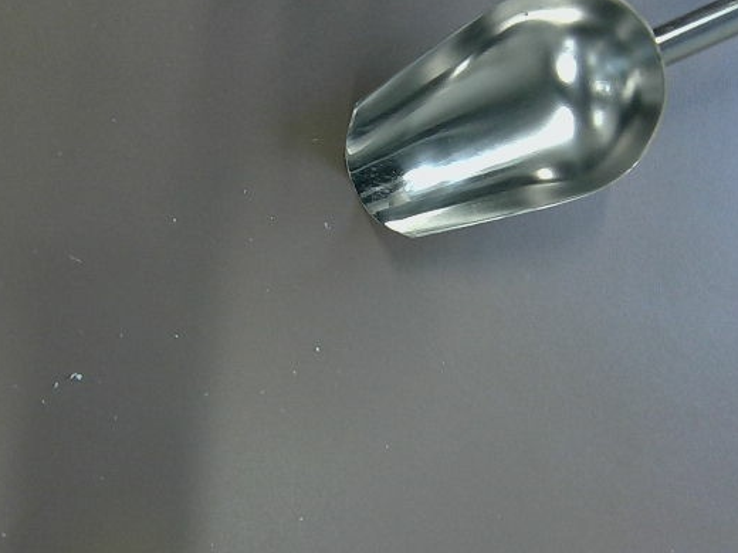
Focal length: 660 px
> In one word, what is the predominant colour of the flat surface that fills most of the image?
Grey
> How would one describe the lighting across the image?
Uneven, brighter towards the right
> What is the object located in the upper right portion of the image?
It is a shiny metal scoop with a handle.
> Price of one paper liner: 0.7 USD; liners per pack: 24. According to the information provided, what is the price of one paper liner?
0.7 USD
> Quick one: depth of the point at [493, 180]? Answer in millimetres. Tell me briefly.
Maybe 318 mm.
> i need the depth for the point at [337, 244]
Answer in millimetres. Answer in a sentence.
That's 333 mm.
